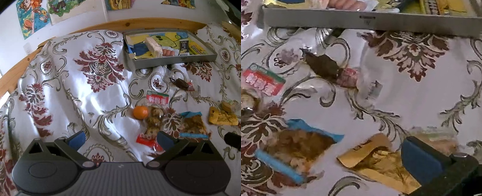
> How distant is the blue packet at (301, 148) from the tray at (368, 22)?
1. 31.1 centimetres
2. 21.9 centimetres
2. 21.9 centimetres
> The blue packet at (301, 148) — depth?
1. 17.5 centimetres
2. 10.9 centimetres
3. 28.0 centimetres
3. 28.0 centimetres
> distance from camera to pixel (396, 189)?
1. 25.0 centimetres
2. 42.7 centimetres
1. 25.0 centimetres
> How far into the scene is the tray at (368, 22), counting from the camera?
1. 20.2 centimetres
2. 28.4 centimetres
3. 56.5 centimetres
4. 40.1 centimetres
4. 40.1 centimetres
